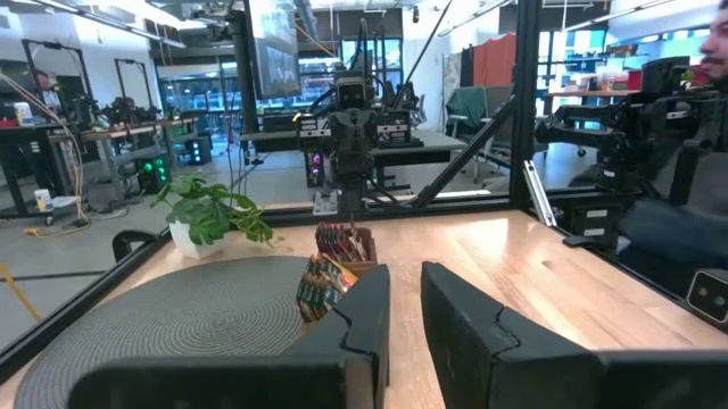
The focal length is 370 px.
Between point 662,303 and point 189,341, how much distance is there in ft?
1.712

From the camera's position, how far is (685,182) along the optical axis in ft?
2.378

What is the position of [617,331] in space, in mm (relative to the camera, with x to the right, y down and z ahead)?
(253, 125, 369)

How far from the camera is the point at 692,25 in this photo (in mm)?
3412

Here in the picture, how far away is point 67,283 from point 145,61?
321.5 cm

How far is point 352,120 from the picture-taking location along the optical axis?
548 millimetres

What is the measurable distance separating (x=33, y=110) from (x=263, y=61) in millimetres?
3340

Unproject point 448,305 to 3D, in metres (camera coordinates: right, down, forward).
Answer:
(0.017, 0.021, 0.078)

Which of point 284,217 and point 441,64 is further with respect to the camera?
point 441,64

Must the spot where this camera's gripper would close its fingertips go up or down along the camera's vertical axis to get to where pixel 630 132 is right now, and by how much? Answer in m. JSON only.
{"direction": "up", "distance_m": 0.175}

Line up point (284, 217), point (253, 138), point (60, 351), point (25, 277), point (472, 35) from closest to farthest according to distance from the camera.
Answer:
1. point (60, 351)
2. point (284, 217)
3. point (253, 138)
4. point (25, 277)
5. point (472, 35)

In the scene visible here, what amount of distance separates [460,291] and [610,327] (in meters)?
0.387

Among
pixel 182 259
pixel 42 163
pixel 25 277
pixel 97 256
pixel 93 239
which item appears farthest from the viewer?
pixel 42 163

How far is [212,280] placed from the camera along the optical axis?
512mm

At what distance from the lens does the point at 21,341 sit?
38.3 cm

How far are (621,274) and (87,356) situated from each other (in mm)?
628

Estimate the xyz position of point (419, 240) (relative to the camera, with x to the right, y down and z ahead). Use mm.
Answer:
(86, 53, 608)

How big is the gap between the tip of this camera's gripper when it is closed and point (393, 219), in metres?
0.605

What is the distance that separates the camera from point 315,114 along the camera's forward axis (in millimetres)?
599

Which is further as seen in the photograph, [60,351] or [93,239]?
[93,239]

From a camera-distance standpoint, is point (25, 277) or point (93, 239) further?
point (93, 239)

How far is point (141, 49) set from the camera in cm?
424.8

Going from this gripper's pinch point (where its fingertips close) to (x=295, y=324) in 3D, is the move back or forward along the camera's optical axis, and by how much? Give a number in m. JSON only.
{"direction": "forward", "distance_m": 0.297}

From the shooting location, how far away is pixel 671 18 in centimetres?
351.4

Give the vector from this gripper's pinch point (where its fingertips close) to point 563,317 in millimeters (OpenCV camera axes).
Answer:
(202, 99, 286)

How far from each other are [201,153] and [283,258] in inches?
155.62

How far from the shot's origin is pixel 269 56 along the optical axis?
107.4cm
